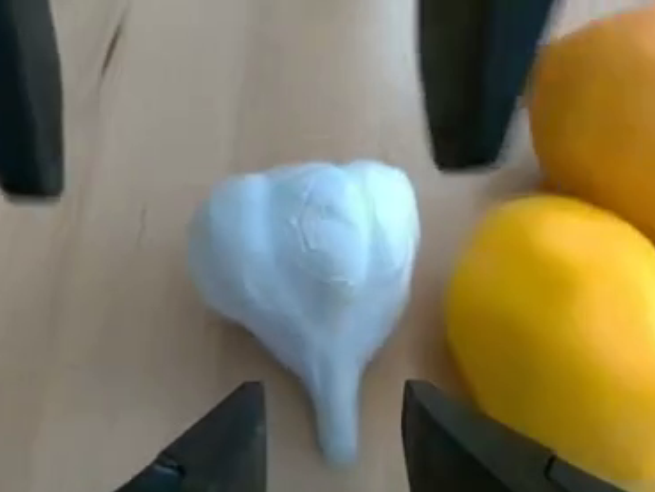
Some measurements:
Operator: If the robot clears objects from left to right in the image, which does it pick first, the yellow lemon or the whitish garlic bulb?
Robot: The whitish garlic bulb
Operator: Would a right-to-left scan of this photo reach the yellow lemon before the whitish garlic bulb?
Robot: Yes
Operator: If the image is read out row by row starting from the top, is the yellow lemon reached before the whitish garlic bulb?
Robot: No
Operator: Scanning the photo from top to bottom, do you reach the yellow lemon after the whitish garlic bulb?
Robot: Yes
